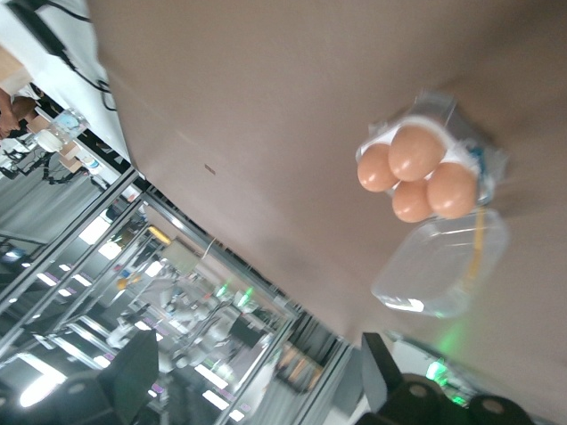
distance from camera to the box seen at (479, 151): 26.0cm
